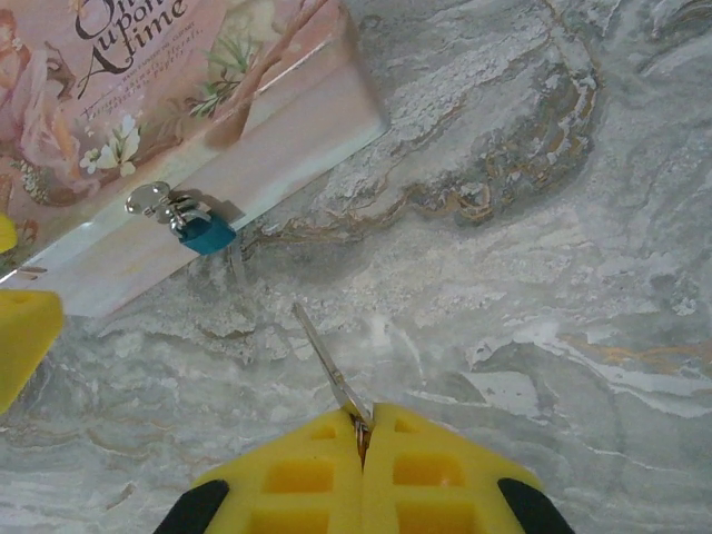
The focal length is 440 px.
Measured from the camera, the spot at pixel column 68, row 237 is 20.4cm away.
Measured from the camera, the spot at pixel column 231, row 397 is 25.4cm away.
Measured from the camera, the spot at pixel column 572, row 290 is 20.9cm away.
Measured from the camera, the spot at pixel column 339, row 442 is 7.6cm away.
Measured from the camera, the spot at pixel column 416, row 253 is 23.7cm away.
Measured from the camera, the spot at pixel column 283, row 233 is 26.5cm away.
